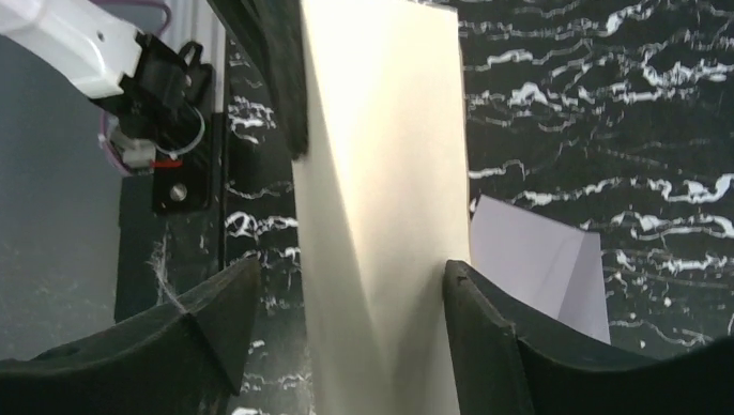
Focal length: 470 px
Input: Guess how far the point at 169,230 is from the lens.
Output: 53.4 centimetres, roughly.
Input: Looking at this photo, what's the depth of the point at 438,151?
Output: I'd say 14.4 centimetres.
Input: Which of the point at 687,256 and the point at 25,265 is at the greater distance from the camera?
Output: The point at 25,265 is farther.
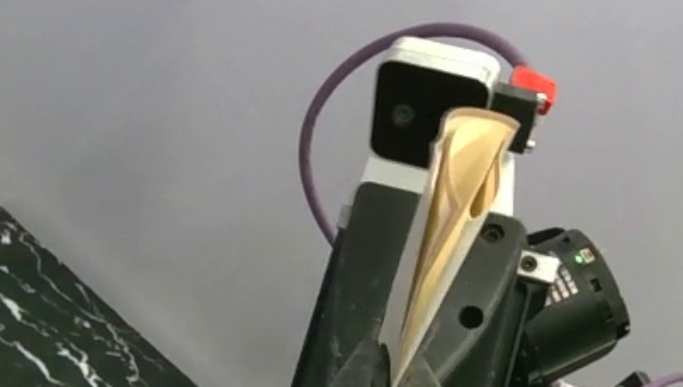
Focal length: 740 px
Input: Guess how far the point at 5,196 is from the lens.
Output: 90.6 centimetres, roughly.
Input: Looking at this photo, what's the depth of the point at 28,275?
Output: I'd say 84.3 centimetres.
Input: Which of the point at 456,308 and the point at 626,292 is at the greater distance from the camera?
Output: The point at 626,292 is farther.
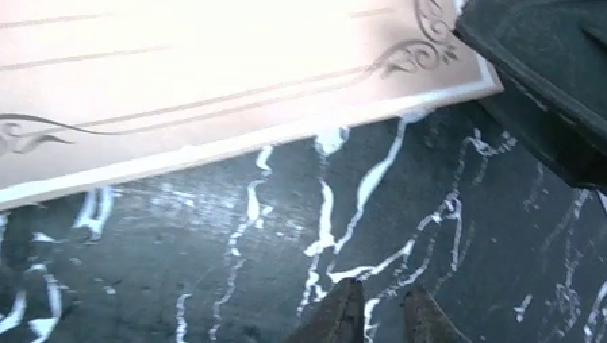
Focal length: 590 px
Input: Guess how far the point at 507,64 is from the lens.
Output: 16.6 centimetres, roughly.
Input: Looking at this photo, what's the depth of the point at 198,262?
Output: I'd say 22.3 centimetres.
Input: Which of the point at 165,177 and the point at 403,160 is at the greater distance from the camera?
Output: The point at 403,160 is farther.
